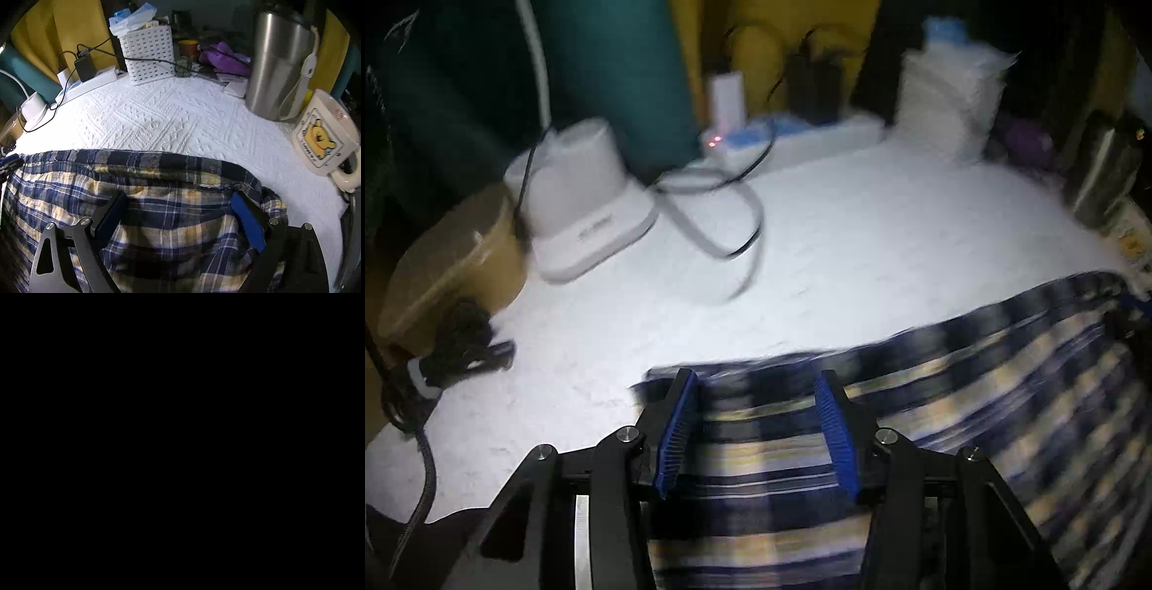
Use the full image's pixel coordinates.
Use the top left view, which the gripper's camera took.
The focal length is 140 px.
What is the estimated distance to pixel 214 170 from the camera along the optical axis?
0.113m

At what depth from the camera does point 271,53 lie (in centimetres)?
10.0

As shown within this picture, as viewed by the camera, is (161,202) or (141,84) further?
(141,84)

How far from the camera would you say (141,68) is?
0.223 m

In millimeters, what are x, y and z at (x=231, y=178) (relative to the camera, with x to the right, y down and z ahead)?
(45, 21, 112)

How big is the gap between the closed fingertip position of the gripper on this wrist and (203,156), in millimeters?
47

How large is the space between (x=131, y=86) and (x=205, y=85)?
14.9 centimetres

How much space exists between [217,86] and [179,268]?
26.4cm

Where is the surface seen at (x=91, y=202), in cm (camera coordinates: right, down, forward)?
(-8.3, 4.6, 10.7)

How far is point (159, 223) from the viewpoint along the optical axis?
0.101 m

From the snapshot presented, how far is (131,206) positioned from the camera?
0.108 metres

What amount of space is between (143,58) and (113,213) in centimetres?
25.1

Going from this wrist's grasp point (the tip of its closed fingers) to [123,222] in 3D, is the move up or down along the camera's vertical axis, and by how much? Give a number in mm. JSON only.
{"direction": "down", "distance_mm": 21}

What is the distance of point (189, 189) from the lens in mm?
117

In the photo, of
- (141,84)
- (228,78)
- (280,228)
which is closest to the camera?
(280,228)

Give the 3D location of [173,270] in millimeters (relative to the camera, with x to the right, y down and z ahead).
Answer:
(-5, 91, 80)

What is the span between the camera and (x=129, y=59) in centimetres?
19.6

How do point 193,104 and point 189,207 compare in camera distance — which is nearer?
point 189,207

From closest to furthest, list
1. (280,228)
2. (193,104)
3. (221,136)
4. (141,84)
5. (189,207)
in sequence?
(280,228) → (189,207) → (221,136) → (193,104) → (141,84)

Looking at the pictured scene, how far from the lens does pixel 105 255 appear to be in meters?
0.083

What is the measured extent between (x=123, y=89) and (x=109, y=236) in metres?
0.266

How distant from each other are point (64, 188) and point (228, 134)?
0.204 meters

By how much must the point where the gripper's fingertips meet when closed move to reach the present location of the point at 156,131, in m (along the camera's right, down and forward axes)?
(-0.030, -0.066, 0.045)

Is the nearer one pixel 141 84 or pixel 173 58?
pixel 173 58

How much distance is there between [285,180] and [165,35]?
28.8cm

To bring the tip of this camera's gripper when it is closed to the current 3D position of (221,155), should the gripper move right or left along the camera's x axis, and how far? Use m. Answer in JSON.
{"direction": "right", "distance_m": 0.046}

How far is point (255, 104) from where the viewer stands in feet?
0.563
